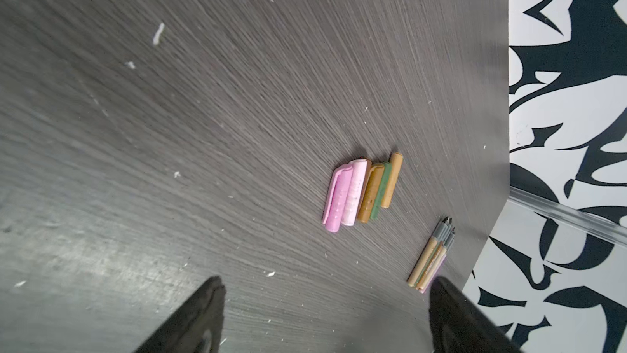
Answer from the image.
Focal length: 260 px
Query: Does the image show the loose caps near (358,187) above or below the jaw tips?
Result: Above
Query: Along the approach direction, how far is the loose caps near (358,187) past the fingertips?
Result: 130 millimetres
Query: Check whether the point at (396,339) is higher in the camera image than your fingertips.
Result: No
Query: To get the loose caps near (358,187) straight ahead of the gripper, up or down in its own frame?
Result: Down
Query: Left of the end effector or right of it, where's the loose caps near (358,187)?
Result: Right
